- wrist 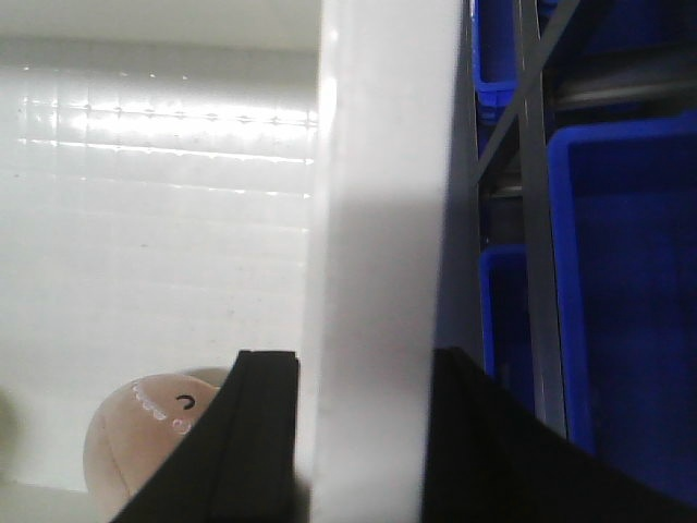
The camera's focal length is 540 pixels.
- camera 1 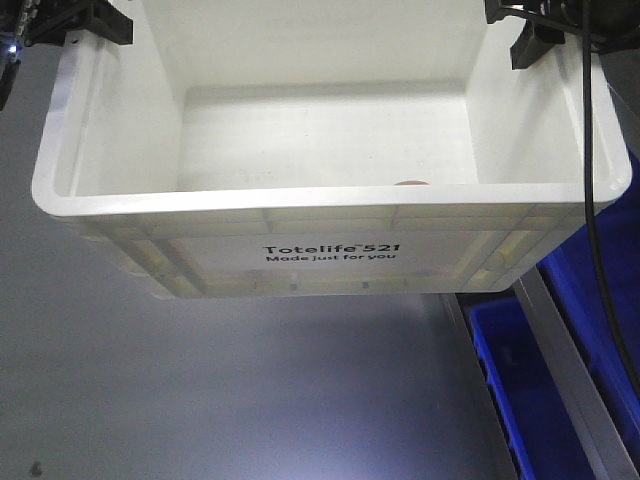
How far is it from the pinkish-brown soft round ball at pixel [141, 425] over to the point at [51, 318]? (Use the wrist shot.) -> 3.1 inches
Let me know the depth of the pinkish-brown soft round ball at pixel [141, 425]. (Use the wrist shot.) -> 11.7 inches
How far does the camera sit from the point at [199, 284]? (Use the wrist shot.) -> 11.8 inches
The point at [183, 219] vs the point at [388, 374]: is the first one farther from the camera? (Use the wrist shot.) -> yes
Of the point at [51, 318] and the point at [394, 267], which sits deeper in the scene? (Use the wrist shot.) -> the point at [51, 318]
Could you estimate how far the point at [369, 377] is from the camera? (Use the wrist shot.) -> 2.9 inches
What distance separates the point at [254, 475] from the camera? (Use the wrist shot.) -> 2.9 inches
